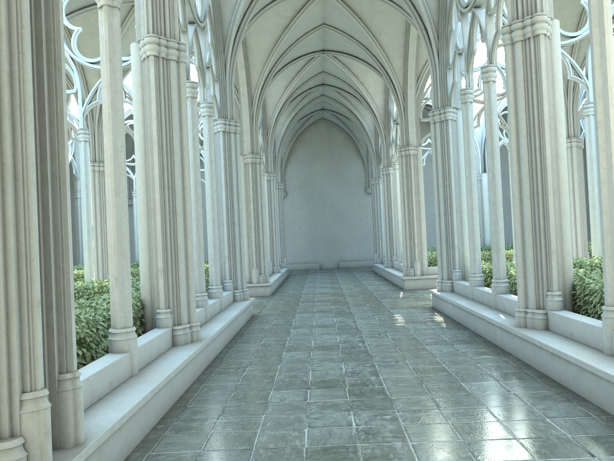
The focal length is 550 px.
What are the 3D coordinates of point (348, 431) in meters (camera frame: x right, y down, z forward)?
(0.33, 1.60, 4.41)

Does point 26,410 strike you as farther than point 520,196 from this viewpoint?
No

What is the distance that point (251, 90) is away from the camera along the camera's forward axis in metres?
15.8

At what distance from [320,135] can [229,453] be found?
25.6 m

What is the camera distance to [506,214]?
28.5 m

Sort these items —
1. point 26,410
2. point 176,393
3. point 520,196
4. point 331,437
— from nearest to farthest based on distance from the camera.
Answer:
point 26,410 < point 331,437 < point 176,393 < point 520,196

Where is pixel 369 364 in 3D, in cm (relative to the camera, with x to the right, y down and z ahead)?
(75, 162, 669)

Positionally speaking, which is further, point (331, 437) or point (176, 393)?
point (176, 393)

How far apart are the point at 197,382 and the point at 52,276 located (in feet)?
10.7

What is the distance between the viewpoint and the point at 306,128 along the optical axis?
28701mm

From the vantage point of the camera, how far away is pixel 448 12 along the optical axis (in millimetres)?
10775

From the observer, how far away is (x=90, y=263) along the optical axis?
37.7 ft

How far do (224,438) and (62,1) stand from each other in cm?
334

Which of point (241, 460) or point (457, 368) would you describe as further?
point (457, 368)

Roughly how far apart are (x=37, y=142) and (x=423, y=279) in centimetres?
1334

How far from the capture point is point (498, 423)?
14.5 ft

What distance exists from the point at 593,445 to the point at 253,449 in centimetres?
244

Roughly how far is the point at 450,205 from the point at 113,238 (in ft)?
25.0

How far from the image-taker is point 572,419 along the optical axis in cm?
444

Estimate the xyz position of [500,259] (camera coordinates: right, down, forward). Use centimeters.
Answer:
(293, 44, 834)

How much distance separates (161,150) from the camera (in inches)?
260

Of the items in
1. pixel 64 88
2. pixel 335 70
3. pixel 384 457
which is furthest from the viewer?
pixel 335 70

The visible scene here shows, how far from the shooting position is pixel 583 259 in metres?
10.3
